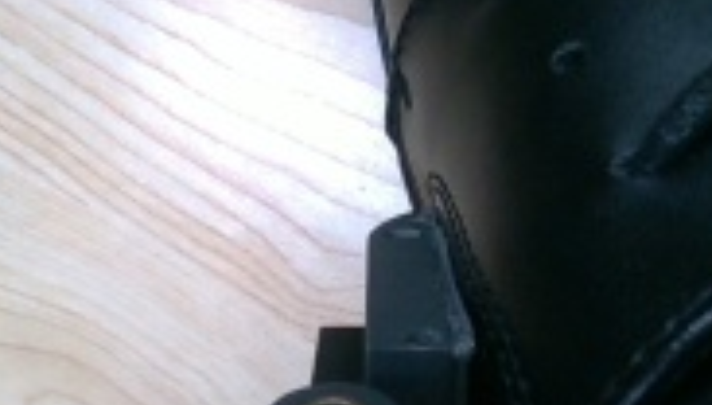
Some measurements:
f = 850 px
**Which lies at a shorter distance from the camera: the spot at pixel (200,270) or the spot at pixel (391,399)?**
the spot at pixel (391,399)

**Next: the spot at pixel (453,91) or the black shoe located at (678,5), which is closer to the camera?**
the black shoe located at (678,5)

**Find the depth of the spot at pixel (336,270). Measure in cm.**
18.3cm

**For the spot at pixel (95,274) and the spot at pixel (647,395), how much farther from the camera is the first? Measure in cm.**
13.1cm

